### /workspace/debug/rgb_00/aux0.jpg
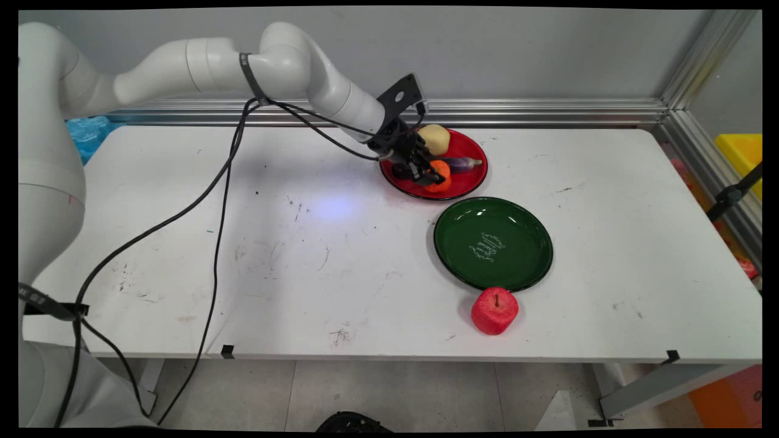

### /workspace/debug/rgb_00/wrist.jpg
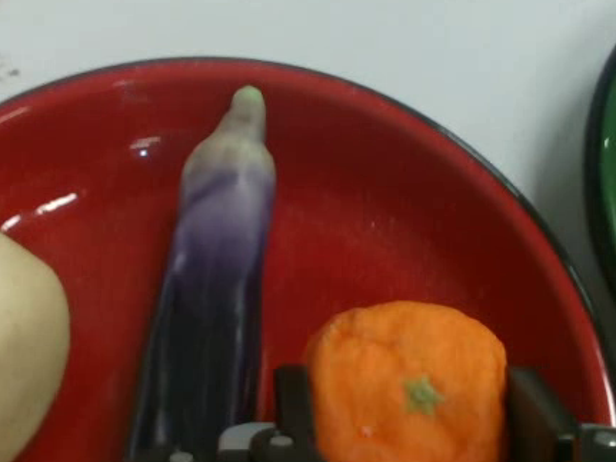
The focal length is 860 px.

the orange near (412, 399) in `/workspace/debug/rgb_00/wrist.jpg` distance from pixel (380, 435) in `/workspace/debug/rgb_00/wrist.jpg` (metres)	0.01
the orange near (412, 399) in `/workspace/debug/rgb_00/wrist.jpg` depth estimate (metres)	0.17
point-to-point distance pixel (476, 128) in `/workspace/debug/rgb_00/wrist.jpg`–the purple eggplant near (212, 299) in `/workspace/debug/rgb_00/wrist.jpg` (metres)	0.12
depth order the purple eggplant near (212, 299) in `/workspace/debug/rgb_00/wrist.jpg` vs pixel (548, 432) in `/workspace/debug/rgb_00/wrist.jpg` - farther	purple eggplant near (212, 299) in `/workspace/debug/rgb_00/wrist.jpg`
